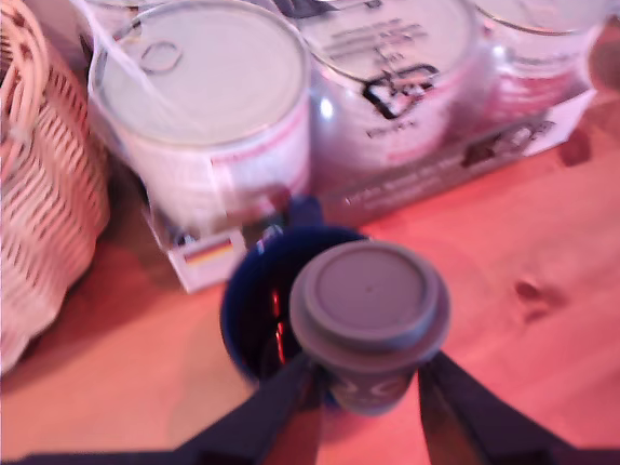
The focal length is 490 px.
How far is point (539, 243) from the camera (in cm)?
33.9
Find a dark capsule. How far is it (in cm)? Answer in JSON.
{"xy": [369, 297], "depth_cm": 10.7}
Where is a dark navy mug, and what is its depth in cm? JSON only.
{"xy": [260, 309], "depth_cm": 25.0}
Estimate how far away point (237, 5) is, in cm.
25.4
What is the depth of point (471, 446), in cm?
8.3
